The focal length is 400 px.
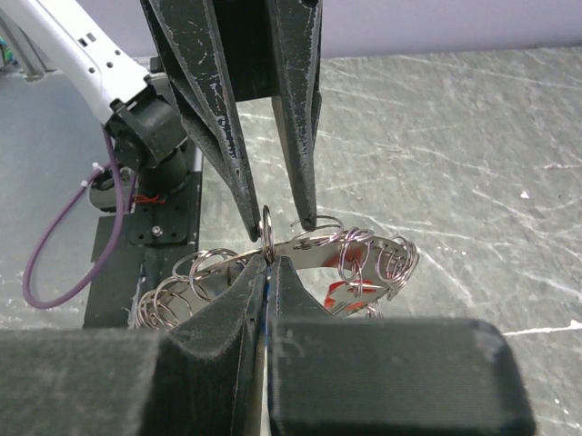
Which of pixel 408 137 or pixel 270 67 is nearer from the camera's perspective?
pixel 270 67

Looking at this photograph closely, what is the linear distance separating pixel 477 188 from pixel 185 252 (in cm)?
39.4

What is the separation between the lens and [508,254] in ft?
1.57

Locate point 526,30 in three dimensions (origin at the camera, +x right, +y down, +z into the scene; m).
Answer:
(0.436, -0.348, 0.726)

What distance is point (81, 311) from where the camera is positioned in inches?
17.17

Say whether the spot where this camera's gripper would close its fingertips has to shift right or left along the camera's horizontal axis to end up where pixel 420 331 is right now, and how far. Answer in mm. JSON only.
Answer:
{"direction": "right", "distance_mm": 18}

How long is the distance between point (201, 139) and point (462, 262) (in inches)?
15.67

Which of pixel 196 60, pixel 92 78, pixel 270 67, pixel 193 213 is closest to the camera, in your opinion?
pixel 196 60

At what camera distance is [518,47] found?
2.478 feet

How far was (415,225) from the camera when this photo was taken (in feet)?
1.65

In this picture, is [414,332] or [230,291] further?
[230,291]

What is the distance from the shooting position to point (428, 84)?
658 mm

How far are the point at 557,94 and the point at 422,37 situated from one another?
0.25 meters

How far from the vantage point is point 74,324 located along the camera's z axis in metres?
0.43

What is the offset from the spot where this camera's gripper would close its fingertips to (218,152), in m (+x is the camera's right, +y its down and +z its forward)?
(-0.023, -0.046, 0.016)

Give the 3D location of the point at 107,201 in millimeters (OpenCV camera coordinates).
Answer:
(-238, -22, 508)

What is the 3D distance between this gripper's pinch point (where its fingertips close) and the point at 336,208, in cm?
37.5

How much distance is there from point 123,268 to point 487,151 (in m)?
0.52

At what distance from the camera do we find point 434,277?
462 mm

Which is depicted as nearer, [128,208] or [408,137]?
[128,208]

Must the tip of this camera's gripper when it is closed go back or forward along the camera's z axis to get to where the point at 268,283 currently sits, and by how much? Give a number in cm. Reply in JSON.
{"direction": "back", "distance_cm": 3.5}

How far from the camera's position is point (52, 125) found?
60.0cm

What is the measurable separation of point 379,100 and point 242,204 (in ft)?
1.81

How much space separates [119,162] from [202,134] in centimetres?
32.4

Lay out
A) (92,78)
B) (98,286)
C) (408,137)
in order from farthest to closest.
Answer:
(408,137) > (98,286) > (92,78)

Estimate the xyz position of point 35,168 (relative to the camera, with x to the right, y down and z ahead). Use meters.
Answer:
(-0.364, -0.070, 0.553)

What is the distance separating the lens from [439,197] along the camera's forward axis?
52.8 centimetres
